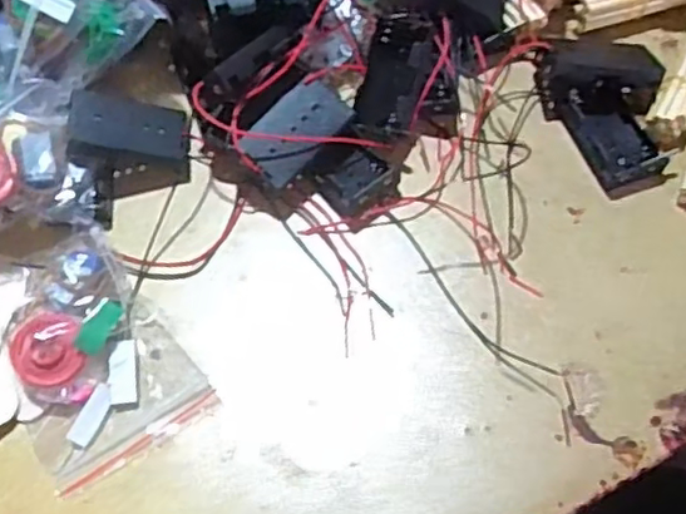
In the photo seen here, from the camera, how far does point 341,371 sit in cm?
35.8

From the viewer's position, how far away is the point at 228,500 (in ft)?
1.089

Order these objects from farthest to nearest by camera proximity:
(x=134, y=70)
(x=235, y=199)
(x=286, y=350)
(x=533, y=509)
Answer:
(x=134, y=70), (x=235, y=199), (x=286, y=350), (x=533, y=509)

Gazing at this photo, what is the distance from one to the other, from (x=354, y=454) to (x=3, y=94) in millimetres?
243

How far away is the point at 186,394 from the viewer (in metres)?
0.353

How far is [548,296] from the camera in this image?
37.3 centimetres

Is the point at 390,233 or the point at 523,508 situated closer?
the point at 523,508

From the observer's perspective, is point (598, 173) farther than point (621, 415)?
Yes

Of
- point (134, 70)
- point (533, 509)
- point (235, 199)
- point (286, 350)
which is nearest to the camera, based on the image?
point (533, 509)

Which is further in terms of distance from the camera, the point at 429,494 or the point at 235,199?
the point at 235,199

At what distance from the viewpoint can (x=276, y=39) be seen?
0.391 meters

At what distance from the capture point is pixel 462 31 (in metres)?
0.419

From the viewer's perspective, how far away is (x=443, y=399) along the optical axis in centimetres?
34.8

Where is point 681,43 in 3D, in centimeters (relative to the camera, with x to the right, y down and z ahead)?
(18.2, -11.5, 43.3)

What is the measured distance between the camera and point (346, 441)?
0.342m

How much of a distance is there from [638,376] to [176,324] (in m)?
0.211

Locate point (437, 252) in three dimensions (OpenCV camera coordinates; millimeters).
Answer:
(45, -2, 384)

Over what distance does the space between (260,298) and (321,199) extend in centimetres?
6.1

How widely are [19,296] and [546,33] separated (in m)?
0.315

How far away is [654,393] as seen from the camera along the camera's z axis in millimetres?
349

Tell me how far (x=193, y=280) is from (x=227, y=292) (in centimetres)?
1.8

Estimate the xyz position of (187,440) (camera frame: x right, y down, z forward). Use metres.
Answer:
(-0.069, 0.081, 0.344)

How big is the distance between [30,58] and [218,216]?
0.395 feet
